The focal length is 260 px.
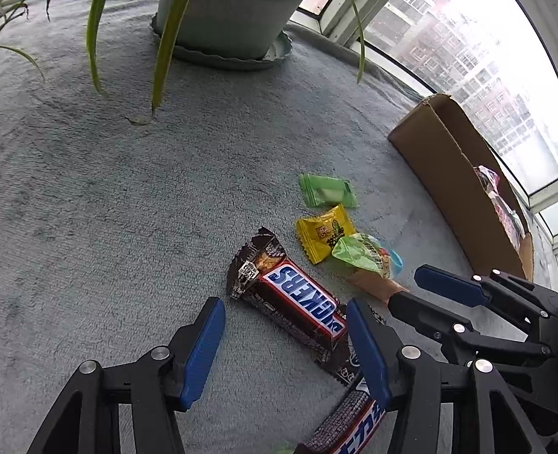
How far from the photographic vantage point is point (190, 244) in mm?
131

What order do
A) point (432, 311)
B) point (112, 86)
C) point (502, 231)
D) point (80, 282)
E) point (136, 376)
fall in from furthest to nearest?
1. point (502, 231)
2. point (112, 86)
3. point (432, 311)
4. point (80, 282)
5. point (136, 376)

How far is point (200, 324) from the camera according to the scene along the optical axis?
3.63 inches

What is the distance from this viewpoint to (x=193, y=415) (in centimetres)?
9.6

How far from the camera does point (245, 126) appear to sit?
17.9 centimetres

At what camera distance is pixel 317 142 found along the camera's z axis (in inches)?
8.05

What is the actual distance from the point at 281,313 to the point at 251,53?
21.3 centimetres

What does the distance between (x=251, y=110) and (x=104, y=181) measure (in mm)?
120

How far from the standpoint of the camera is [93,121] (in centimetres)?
13.1

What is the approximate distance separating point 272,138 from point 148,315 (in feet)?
0.47

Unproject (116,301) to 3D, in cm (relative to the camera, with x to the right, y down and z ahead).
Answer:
(-7.8, 3.5, 10.4)

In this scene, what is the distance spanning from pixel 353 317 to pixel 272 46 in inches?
11.25

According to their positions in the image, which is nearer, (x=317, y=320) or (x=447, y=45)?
(x=317, y=320)

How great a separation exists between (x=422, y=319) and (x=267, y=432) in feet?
0.34

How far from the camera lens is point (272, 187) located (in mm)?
166

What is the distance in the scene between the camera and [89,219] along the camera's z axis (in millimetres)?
112

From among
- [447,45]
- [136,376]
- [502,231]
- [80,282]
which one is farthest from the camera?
[447,45]

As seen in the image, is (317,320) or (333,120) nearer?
(317,320)

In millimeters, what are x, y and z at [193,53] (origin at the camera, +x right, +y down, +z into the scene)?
(-71, -143, 173)

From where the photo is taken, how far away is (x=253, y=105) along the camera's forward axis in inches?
7.56

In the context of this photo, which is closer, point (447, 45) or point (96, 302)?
point (96, 302)

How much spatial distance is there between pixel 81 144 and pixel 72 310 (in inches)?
3.92

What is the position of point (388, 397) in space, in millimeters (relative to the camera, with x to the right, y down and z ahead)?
(31, 49, 58)
